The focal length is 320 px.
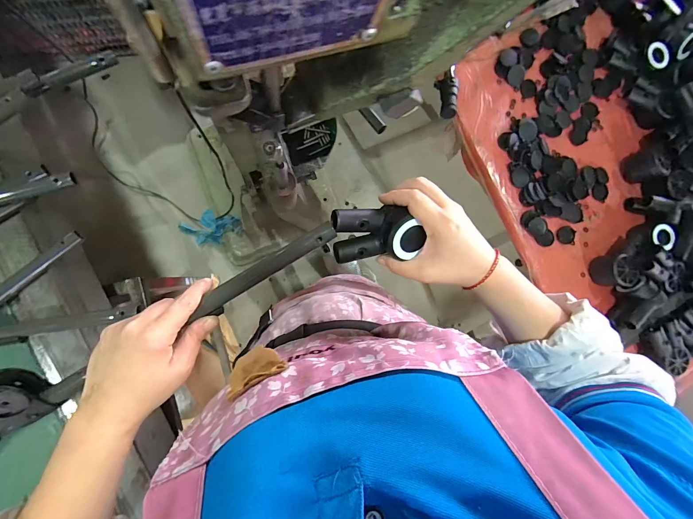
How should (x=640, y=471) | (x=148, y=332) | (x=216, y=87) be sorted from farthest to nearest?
(x=148, y=332), (x=640, y=471), (x=216, y=87)

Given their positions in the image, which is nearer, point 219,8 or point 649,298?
point 219,8

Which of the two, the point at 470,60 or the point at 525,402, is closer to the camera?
the point at 525,402

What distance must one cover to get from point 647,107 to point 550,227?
0.304 metres

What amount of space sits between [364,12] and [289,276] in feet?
4.103

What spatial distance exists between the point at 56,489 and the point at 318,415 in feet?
0.784

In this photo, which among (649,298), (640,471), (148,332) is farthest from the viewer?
(649,298)

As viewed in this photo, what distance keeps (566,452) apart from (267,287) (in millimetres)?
1224

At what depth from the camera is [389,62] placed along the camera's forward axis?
0.176 metres

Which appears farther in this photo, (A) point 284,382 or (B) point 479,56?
(B) point 479,56

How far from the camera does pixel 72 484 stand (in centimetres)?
25.3

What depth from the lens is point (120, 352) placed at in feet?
0.919

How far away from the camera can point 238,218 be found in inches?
47.28

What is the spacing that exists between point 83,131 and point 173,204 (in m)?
0.394

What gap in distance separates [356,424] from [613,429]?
21.6cm

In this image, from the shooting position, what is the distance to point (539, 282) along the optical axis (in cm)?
61.4

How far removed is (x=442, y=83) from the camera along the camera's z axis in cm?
52.3

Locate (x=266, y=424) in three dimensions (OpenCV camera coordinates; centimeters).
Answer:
(-4.9, 10.0, 19.4)

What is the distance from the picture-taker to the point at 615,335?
323 mm

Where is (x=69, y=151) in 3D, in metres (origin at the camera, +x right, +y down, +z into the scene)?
(-1.014, -0.395, 1.167)

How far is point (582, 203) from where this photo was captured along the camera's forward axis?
61.2cm

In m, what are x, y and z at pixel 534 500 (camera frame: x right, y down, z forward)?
(0.093, 0.120, 0.158)

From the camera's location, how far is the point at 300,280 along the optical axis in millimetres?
1344
